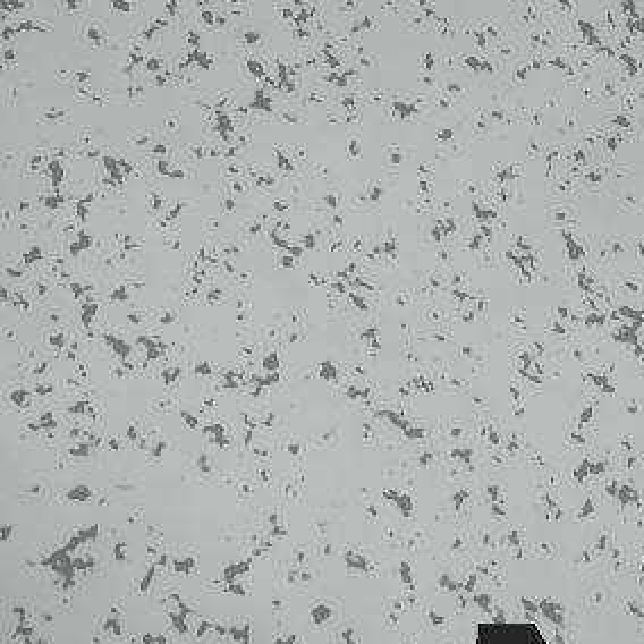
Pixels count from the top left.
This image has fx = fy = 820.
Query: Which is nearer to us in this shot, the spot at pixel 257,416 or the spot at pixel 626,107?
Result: spot at pixel 257,416
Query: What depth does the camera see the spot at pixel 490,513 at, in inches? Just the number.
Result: 9.9
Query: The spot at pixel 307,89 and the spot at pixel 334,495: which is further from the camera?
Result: spot at pixel 307,89
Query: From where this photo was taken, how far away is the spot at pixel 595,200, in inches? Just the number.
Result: 11.8
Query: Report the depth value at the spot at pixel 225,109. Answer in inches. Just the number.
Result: 10.7
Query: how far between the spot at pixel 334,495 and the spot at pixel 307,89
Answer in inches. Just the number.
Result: 5.4
